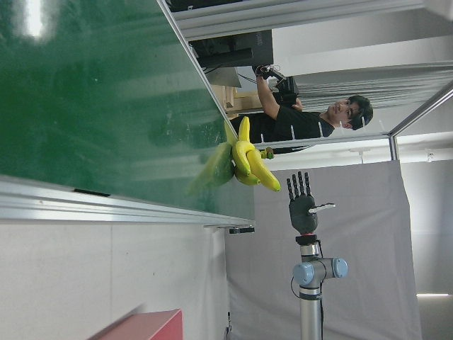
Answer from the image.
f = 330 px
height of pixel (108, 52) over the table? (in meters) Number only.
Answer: 0.000
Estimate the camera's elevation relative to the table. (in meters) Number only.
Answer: 0.132
